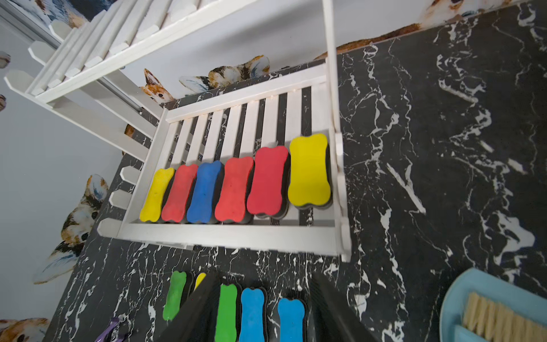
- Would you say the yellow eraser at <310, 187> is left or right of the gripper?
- right
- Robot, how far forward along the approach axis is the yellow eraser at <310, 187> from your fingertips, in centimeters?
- 9.1 cm
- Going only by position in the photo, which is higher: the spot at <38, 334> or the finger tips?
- the finger tips
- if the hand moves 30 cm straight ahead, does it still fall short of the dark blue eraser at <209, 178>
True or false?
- false
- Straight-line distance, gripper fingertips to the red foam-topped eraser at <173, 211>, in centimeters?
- 17.6 cm
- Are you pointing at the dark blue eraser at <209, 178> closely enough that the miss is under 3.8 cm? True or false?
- false
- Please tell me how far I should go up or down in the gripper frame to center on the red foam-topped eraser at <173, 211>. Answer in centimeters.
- down by 5.4 cm
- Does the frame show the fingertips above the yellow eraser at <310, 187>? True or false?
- false
